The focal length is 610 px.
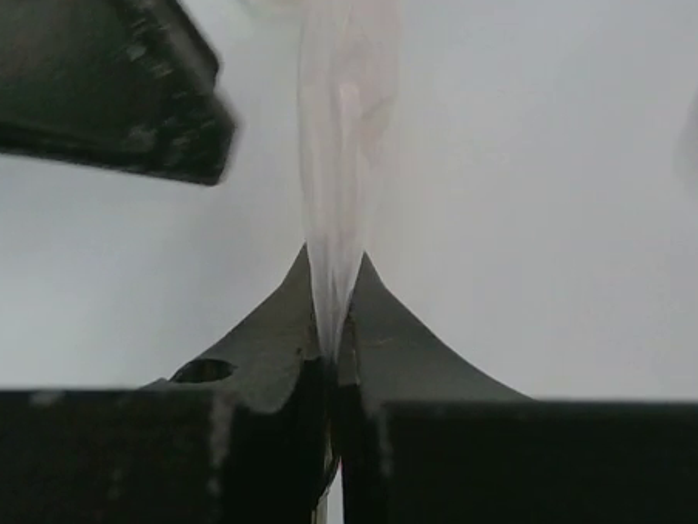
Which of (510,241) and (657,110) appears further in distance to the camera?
(657,110)

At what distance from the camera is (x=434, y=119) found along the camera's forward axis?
489 mm

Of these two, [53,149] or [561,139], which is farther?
[561,139]

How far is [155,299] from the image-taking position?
1.202ft

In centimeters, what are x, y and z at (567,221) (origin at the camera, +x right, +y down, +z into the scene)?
(16.9, -3.2, 44.7)

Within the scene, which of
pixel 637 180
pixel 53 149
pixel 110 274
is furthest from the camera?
pixel 637 180

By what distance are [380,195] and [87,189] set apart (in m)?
0.212

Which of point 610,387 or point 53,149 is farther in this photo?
point 610,387

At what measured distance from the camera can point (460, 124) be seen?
0.490m

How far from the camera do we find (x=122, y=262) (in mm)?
377

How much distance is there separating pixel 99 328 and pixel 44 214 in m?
0.099

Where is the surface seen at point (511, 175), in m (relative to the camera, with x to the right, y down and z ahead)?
(0.131, -0.070, 0.466)

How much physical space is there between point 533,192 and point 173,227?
0.275 metres

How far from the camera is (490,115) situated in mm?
500

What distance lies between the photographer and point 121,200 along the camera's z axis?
0.402 m

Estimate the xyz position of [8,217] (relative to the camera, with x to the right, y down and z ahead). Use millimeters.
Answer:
(-230, -31, 384)

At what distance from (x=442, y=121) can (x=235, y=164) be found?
0.179 m

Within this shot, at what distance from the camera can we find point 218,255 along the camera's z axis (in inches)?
15.30

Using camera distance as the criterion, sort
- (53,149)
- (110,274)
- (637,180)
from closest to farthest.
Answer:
(53,149)
(110,274)
(637,180)

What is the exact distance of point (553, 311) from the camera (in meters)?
0.403

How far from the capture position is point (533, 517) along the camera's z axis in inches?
1.51

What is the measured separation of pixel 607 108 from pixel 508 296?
0.775 ft

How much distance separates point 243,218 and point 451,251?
5.89 inches
